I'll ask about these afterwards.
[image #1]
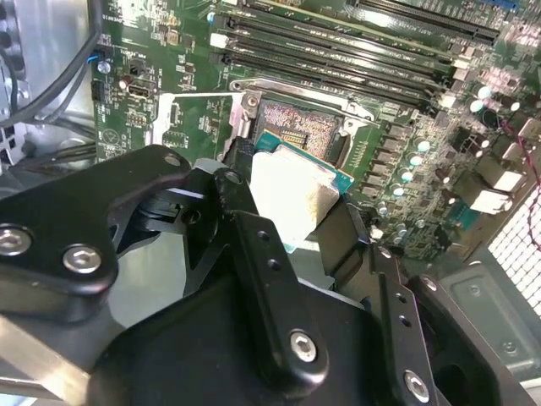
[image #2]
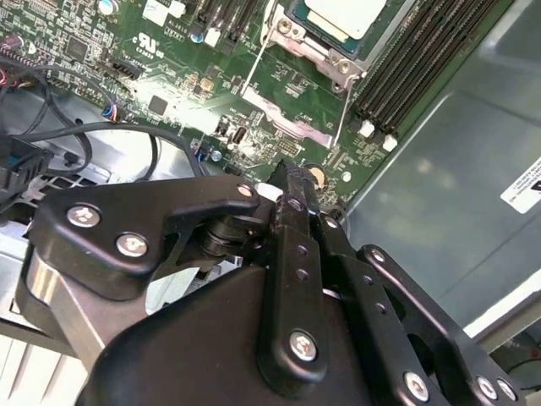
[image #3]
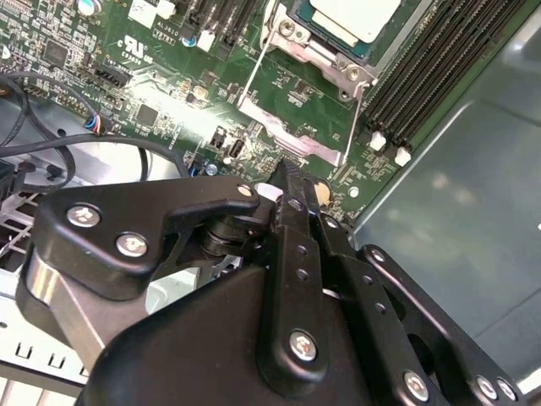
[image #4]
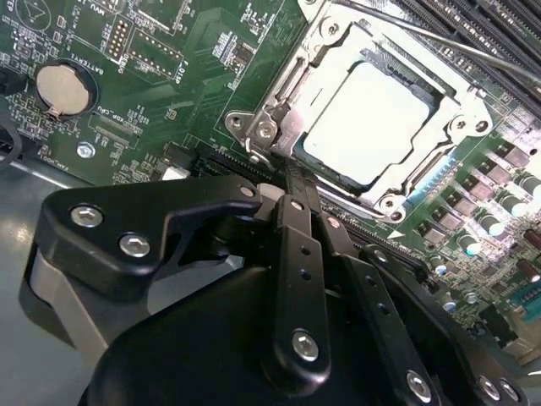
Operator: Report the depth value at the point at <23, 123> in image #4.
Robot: About 14.5 cm.
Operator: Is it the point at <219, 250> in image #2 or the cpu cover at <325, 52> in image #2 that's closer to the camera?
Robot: The point at <219, 250> in image #2 is closer to the camera.
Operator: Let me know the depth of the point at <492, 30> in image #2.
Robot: Looks like 21.0 cm.
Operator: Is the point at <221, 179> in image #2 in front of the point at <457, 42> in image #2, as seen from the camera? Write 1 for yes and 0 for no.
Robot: 1
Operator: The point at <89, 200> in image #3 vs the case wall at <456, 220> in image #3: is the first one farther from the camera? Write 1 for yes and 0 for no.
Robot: 0
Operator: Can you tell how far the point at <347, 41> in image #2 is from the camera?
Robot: Close to 20.7 cm.
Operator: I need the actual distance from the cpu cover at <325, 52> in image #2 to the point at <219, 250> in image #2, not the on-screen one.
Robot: They're about 15.8 cm apart.
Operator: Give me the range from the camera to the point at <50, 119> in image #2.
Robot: 23.4 cm or so.
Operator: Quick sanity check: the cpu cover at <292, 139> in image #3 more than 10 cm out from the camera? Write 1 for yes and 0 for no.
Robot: 1
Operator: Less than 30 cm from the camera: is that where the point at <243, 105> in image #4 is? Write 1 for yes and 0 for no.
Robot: 1
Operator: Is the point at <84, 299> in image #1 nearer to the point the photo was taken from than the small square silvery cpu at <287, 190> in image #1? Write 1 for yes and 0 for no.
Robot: 1
